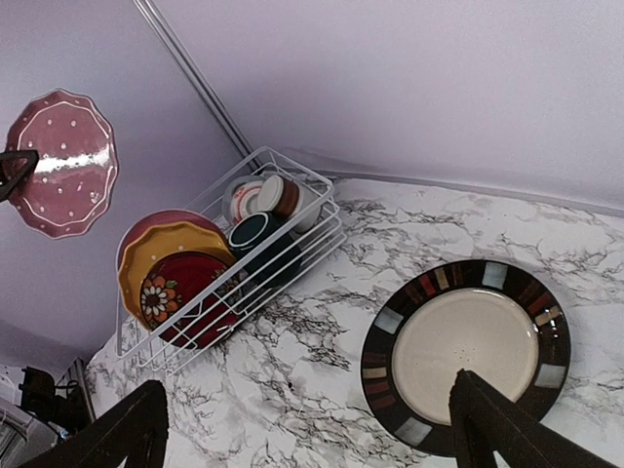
[request] Determine the left-right offset of the pink white-dotted plate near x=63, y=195 from the fingertips.
[reply] Left by 12.8 in.
[request] find the forward offset of the pink white-dotted plate from the fingertips along the approach axis
[reply] 11.5 in.
